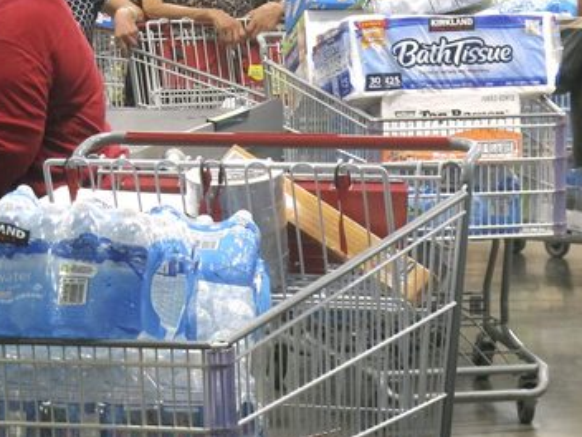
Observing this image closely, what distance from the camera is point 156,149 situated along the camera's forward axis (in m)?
8.41

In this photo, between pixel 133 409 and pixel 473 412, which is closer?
pixel 133 409

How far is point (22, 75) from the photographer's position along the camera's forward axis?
20.2 ft

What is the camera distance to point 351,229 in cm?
630

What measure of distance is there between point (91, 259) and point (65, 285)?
0.06m

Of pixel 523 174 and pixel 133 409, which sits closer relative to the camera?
pixel 133 409

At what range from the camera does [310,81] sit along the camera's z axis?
1030 cm

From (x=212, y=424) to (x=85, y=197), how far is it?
0.51 meters

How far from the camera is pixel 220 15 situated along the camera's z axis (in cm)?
1208

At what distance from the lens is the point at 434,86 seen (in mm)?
9754

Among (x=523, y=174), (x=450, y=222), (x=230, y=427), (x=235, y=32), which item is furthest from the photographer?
(x=235, y=32)

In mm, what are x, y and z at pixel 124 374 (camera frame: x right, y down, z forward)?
(-241, 226, 4717)

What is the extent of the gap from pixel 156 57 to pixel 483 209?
236 centimetres

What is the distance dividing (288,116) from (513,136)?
1.18 m

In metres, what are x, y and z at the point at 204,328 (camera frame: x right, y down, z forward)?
(-0.13, 0.16, 4.88)

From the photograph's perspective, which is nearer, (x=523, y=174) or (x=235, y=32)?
(x=523, y=174)

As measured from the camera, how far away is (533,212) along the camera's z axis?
946cm

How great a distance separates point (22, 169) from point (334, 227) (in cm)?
61

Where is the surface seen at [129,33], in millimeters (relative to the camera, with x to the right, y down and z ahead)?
(-579, -663, 11685)

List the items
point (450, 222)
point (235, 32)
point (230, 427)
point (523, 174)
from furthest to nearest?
point (235, 32) > point (523, 174) > point (450, 222) > point (230, 427)

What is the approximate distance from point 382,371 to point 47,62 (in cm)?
105

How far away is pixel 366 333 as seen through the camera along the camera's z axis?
18.1ft

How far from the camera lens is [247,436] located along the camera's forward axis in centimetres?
484
